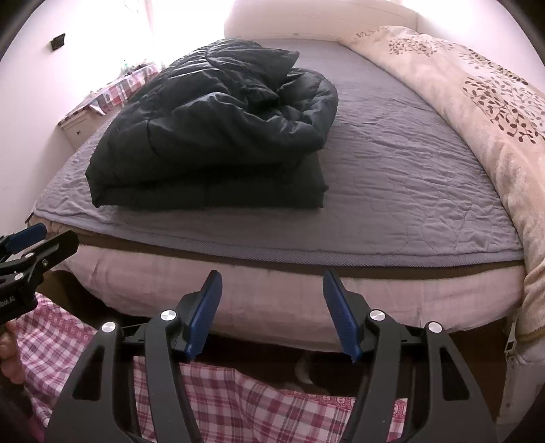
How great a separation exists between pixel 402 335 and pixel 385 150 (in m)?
0.27

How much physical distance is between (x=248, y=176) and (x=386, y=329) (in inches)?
6.17

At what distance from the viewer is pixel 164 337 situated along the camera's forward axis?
0.198 ft

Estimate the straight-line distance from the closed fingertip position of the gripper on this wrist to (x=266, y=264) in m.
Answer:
0.05

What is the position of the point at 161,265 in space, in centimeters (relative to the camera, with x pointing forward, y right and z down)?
(19.1, -11.0, 4.2)

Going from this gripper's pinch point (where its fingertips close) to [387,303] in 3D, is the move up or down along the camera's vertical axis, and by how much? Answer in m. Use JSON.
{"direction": "down", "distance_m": 0.035}

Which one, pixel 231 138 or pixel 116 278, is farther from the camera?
pixel 116 278

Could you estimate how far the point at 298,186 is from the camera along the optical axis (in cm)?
18.1

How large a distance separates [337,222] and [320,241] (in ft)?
0.09

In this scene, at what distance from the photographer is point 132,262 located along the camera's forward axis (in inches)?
7.73

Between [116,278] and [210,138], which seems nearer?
[210,138]

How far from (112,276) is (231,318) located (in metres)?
0.16

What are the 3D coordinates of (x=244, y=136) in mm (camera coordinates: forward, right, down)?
(129, -17, -56)

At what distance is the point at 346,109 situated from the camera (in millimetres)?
342

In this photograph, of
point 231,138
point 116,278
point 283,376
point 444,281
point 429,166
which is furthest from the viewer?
point 283,376

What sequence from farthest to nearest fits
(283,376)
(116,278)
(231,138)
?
(283,376), (116,278), (231,138)

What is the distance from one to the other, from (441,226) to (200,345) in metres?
0.25

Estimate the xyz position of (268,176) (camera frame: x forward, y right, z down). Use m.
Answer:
(0.180, -0.001, -0.040)

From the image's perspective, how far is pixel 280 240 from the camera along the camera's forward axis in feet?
0.62

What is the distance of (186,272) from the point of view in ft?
0.61

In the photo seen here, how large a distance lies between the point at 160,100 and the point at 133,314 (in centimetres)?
25.6

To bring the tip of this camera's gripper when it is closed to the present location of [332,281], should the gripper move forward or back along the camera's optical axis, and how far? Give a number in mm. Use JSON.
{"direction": "back", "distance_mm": 28}

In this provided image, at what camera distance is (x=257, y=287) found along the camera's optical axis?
6.98 inches

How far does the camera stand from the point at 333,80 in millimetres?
471

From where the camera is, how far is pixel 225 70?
0.16 meters

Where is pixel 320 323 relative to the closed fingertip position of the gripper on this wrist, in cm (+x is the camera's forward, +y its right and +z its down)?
(3.6, 4.2, 5.0)

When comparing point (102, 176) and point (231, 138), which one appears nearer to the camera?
point (231, 138)
